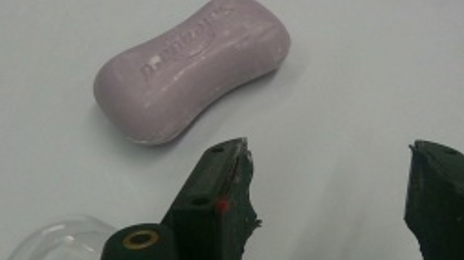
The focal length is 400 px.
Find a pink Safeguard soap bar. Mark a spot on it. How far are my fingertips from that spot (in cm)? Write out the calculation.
Where the fingertips would meet: at (327, 185), depth ~ 11.4 cm
Pink Safeguard soap bar: at (162, 81), depth ~ 17.0 cm
Ahead = object depth - fingertip depth = 17.0 - 11.4 = 5.6 cm
Right of the fingertips ~ -6.6 cm
Down from the fingertips ~ -4.1 cm
Straight-line distance = sqrt(ahead**2 + right**2 + down**2) = sqrt(5.6**2 + (-6.6)**2 + (-4.1)**2) = 9.6 cm
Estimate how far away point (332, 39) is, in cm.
21.9
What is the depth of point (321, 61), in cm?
21.2
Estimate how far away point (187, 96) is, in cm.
17.4
